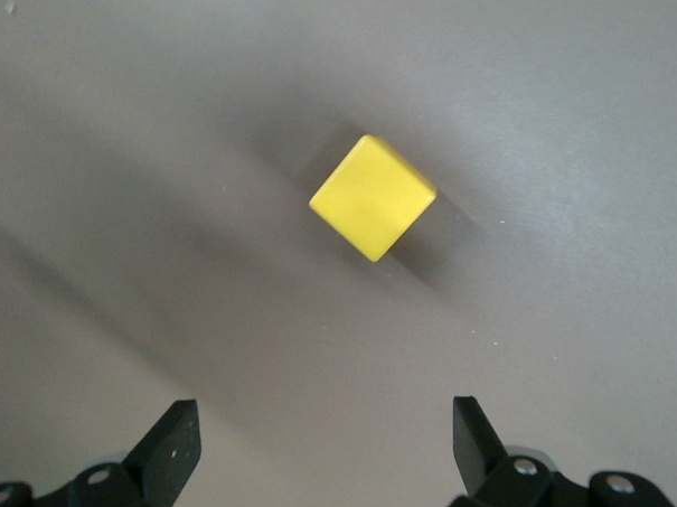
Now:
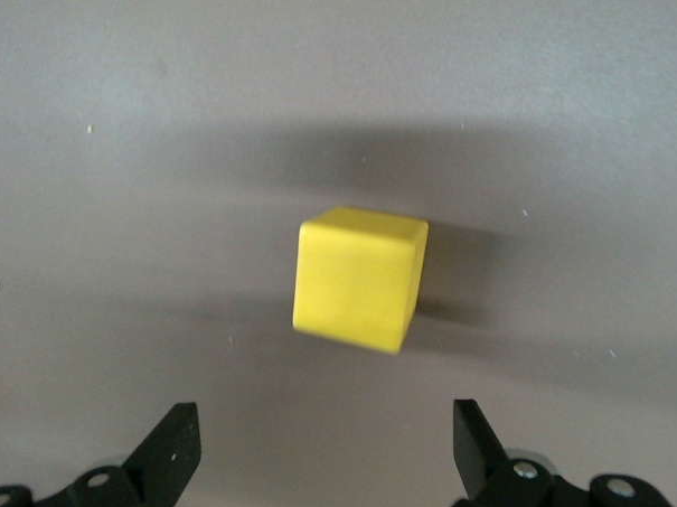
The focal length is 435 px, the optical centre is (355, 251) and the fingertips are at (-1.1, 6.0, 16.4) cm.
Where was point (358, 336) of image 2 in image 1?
[354, 235]
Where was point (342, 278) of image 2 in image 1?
[370, 188]
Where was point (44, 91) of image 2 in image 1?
out of view
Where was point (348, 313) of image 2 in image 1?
[356, 215]
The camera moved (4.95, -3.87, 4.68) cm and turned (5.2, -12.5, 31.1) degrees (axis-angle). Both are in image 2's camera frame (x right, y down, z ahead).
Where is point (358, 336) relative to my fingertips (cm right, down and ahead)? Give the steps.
In image 1: (354, 235)
Lens distortion: small
Corrected for the turn = (354, 235) rotated by (-5.2, 12.5, -31.1) degrees = (448, 250)
Shift in x = 448 - 358 = 90 px
Pixels from centre = 448 - 355 = 93 px
Depth = (focal length * move right - pixels from centre * move ahead) / shift = (435 * 4.95 - 93 * 4.68) / 90 = (2153.25 - 435.24) / 90 = 1718.01 / 90 = 19.1 cm
Right of the camera = (x - centre x) * depth / focal length = (358 - 355) * 19.1 / 435 = 0.1 cm
Down from the camera = (y - centre y) * depth / focal length = (336 - 251) * 19.1 / 435 = 3.7 cm
Offset = (right, down, depth) - fingertips = (0.1, 3.7, 19.1) - (-1.1, 6.0, 16.4) = (1.2, -2.3, 2.7) cm
If I closed now, would that point be between the fingertips? no
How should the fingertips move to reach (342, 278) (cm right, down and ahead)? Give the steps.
In image 1: (370, 188)
Lens distortion: small
Corrected for the turn = (370, 188) rotated by (-5.2, 12.5, -31.1) degrees = (437, 201)
Shift in x = 437 - 342 = 95 px
Pixels from centre = 437 - 355 = 82 px
Depth = (focal length * move right - pixels from centre * move ahead) / shift = (435 * 4.95 - 82 * 4.68) / 95 = (2153.25 - 383.76) / 95 = 1769.49 / 95 = 18.6 cm
Right of the camera = (x - centre x) * depth / focal length = (342 - 355) * 18.6 / 435 = -0.6 cm
Down from the camera = (y - centre y) * depth / focal length = (278 - 251) * 18.6 / 435 = 1.2 cm
Offset = (right, down, depth) - fingertips = (-0.6, 1.2, 18.6) - (-1.1, 6.0, 16.4) = (0.5, -4.8, 2.2) cm
If I closed now, would that point be between the fingertips? no
